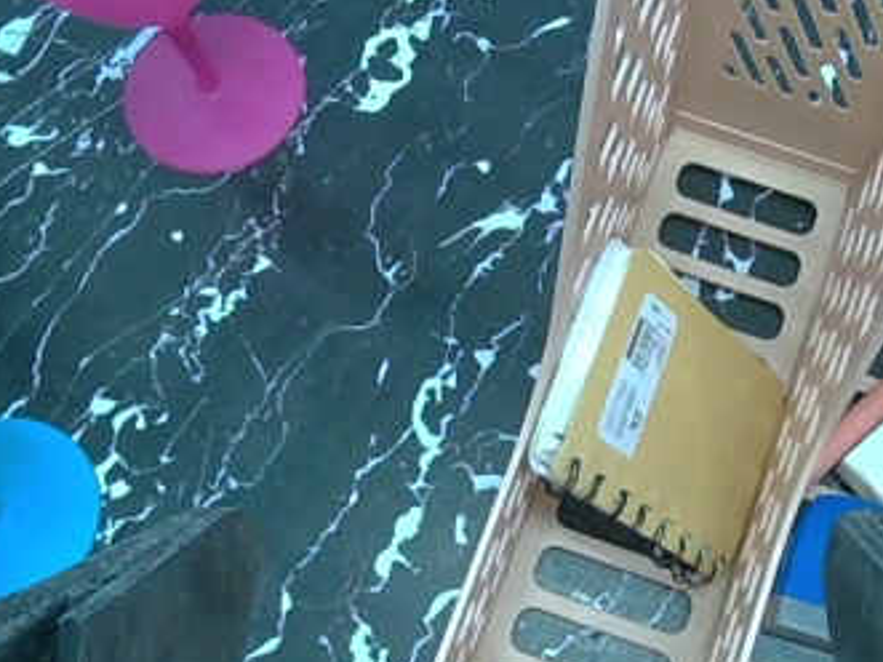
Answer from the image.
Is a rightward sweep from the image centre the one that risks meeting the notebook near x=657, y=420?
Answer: yes
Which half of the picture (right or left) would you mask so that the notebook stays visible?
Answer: left
